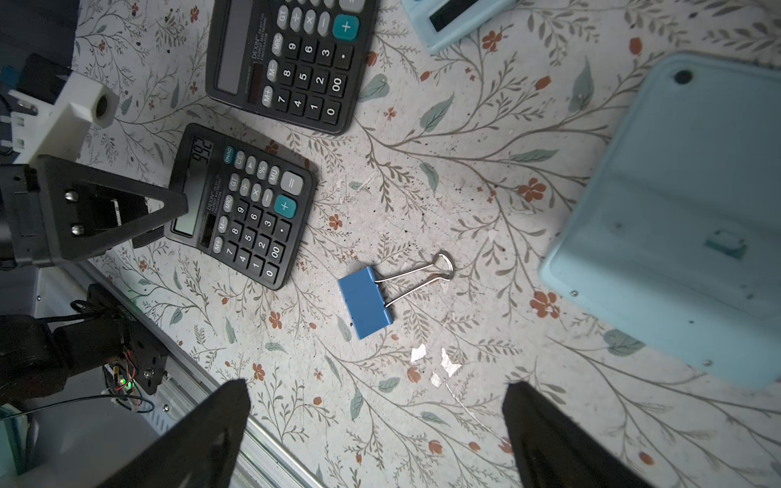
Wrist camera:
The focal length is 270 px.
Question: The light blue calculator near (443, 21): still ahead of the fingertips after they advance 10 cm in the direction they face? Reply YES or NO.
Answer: YES

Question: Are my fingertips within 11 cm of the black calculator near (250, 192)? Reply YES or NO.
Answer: NO

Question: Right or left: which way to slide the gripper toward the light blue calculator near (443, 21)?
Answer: Right

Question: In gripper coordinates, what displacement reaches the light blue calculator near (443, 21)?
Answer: Right: 4.2 cm, up: 12.8 cm and forward: 16.2 cm

